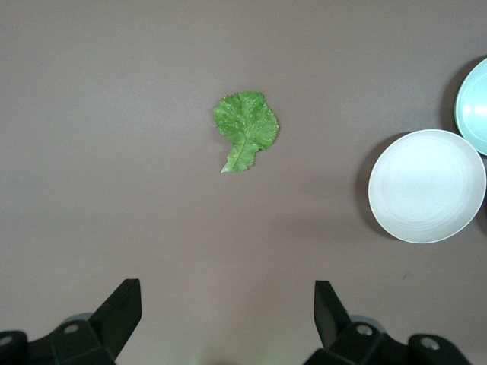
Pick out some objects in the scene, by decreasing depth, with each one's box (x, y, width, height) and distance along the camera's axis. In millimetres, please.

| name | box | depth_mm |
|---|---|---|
| white plate | [368, 129, 118, 114] | 587 |
| green lettuce leaf | [214, 91, 65, 82] | 579 |

